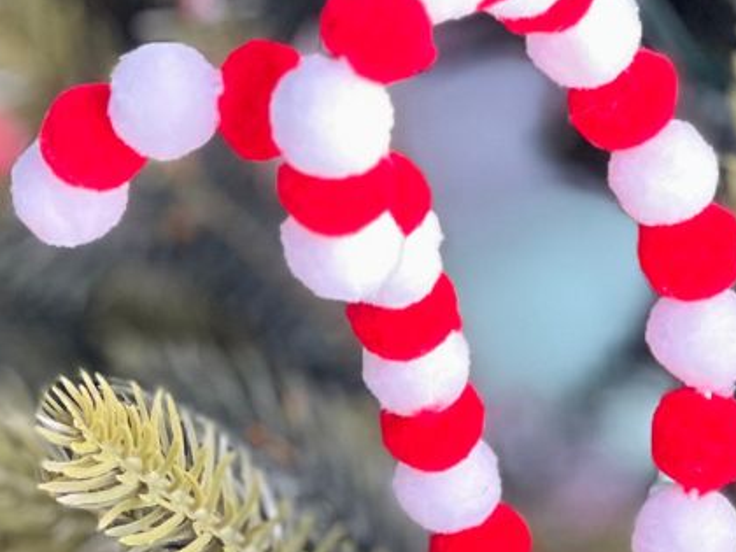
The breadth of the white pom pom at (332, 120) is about 2.5 cm.
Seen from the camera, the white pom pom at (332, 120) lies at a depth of 58.0 cm.
